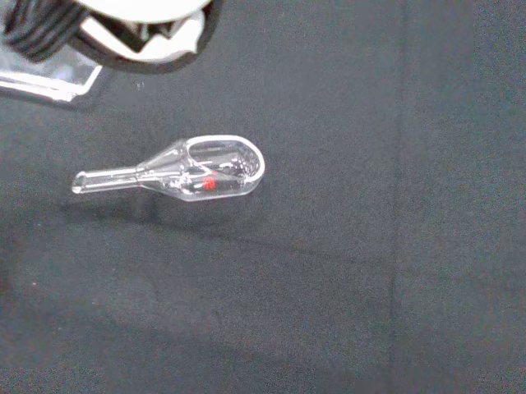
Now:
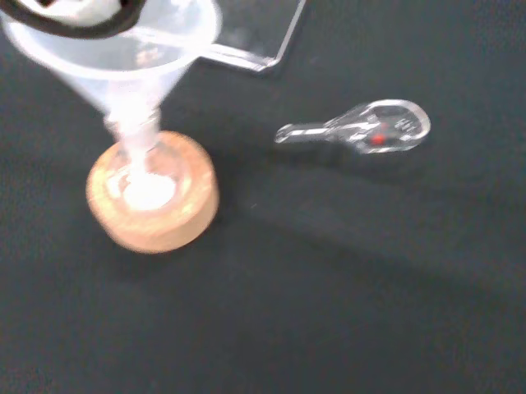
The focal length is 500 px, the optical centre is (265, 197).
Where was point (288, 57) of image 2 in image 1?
[105, 84]
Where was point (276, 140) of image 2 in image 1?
[74, 190]
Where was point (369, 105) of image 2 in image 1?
[190, 141]
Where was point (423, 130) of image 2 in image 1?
[260, 170]
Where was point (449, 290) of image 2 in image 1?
[288, 378]
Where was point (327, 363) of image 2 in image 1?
out of view
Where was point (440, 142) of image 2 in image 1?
[286, 183]
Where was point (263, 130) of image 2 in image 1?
[61, 176]
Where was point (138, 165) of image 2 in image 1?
out of view
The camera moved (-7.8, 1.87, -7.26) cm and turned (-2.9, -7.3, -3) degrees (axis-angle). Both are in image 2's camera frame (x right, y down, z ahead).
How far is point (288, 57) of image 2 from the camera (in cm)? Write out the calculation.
Match in image 1: (105, 84)
Lens distortion: small
Without the rotation = (105, 84) rotated by (2.9, 7.3, 3) degrees = (178, 55)
Shift in x = 178 - 288 = -110 px
Pixels from centre = 178 - 265 = -87 px
Depth = (focal length * move right - pixels from centre * move ahead) / shift = (500 * (-7.8) - (-87) * (-7.26)) / (-110) = (-3900 - 631.62) / (-110) = -4531.62 / (-110) = 41.2 cm
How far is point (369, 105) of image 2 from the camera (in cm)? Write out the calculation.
Match in image 1: (190, 141)
Lens distortion: small
Without the rotation = (190, 141) rotated by (2.9, 7.3, 3) degrees = (258, 114)
Shift in x = 258 - 369 = -111 px
Pixels from centre = 258 - 265 = -7 px
Depth = (focal length * move right - pixels from centre * move ahead) / shift = (500 * (-7.8) - (-7) * (-7.26)) / (-111) = (-3900 - 50.82) / (-111) = -3950.82 / (-111) = 35.6 cm
